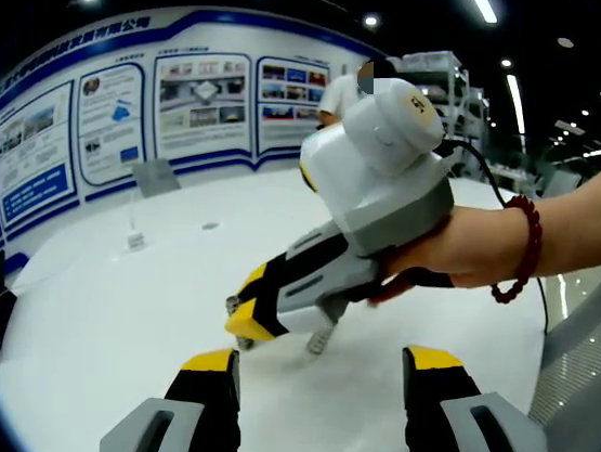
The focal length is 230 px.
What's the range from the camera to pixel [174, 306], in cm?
about 25cm
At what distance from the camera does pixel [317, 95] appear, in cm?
about 246cm
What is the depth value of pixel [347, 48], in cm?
about 241cm
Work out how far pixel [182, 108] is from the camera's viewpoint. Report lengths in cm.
about 170cm
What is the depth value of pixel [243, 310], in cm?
about 15cm
